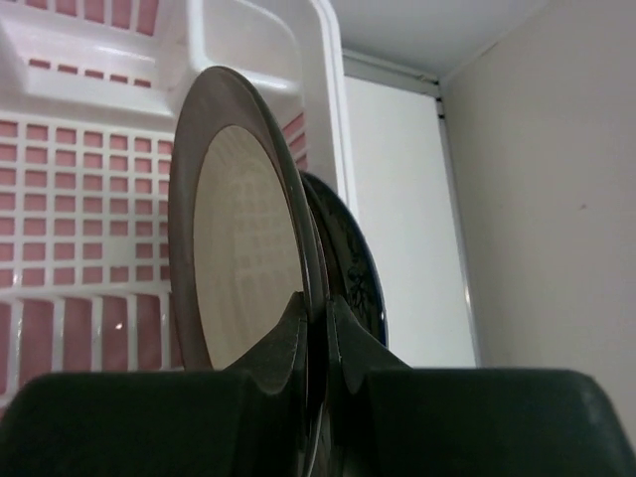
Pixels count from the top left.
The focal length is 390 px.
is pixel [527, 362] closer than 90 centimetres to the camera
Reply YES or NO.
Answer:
YES.
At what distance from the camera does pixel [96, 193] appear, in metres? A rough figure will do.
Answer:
0.33
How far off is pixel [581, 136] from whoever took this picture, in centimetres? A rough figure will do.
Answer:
48
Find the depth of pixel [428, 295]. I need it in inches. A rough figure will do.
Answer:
20
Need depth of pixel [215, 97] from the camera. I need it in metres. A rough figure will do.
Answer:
0.20
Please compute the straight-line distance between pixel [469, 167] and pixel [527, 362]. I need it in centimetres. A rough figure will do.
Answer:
30
